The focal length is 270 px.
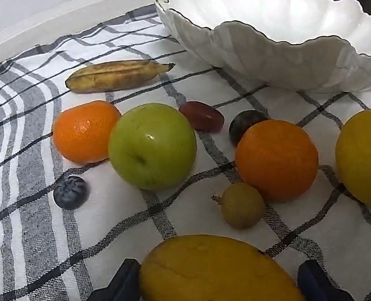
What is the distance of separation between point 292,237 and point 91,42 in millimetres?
365

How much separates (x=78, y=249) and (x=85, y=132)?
0.068 metres

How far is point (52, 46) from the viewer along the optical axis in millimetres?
376

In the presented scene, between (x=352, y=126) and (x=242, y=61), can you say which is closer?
(x=352, y=126)

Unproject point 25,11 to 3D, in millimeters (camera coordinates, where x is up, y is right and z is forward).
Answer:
(246, -276, 364)

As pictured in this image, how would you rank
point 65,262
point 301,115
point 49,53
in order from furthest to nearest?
point 49,53, point 301,115, point 65,262

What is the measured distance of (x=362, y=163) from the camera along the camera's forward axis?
118mm

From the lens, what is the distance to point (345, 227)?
128 millimetres

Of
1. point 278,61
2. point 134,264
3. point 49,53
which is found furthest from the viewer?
point 49,53

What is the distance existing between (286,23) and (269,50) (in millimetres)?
225

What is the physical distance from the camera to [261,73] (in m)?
0.199

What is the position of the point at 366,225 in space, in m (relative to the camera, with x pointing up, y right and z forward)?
(-0.040, 0.103, 0.126)

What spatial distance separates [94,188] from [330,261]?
0.464 feet

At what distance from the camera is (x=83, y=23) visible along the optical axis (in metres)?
0.429

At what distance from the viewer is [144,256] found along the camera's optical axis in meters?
0.128

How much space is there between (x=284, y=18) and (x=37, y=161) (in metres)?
0.357

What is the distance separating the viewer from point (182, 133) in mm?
140

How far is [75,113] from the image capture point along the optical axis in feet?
0.533

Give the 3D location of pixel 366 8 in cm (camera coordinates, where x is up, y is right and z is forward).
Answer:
(38.7, 43.3, 51.2)

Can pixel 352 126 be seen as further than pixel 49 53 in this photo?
No

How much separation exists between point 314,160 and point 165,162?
7.7cm

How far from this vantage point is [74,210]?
15.2 centimetres
